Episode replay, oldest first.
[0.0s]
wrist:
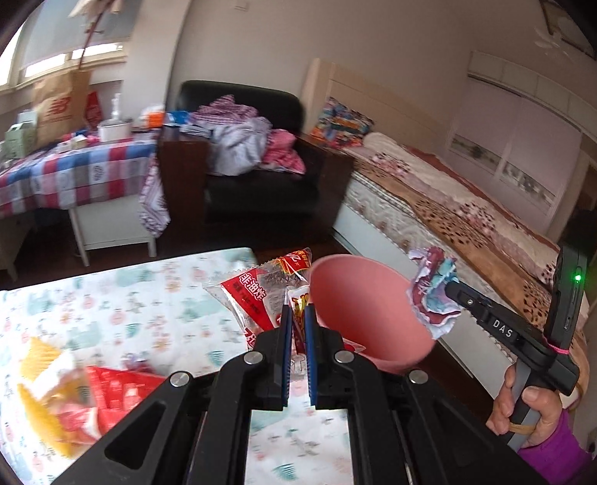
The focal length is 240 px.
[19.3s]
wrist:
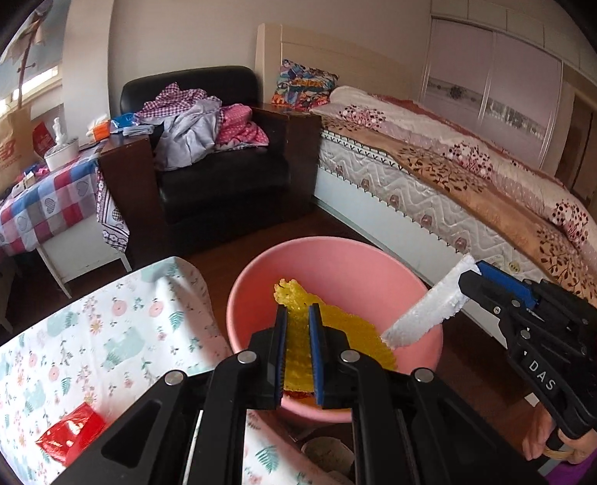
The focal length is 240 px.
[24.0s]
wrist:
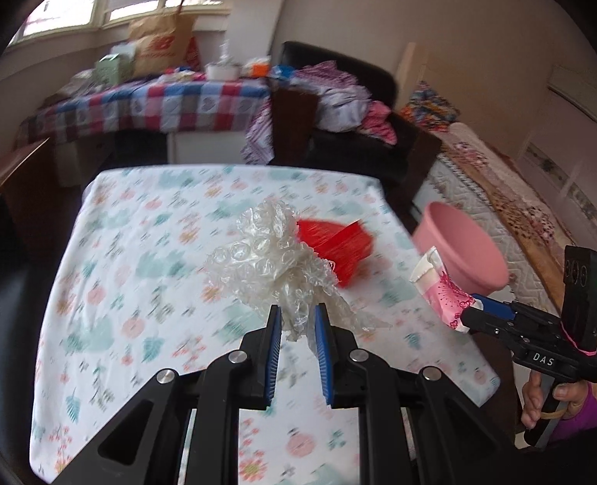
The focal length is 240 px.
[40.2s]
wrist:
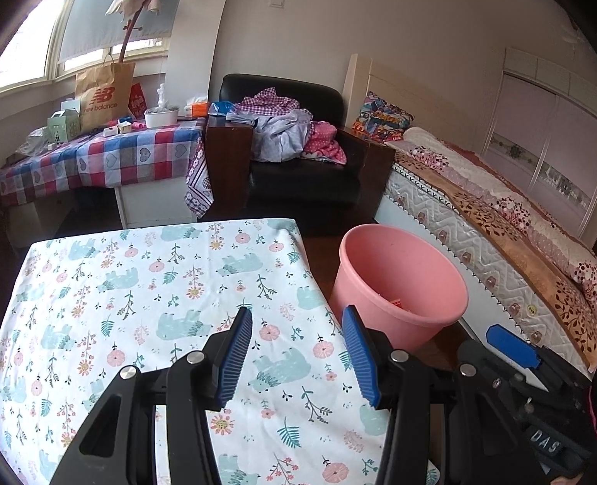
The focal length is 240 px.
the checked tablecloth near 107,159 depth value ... 0.676 m
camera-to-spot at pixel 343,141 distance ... 1.237 m
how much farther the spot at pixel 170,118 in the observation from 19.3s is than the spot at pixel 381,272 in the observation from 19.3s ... 0.617 m
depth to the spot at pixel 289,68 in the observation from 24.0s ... 1.048 m
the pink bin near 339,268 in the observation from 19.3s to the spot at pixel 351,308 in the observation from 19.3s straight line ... 0.069 m
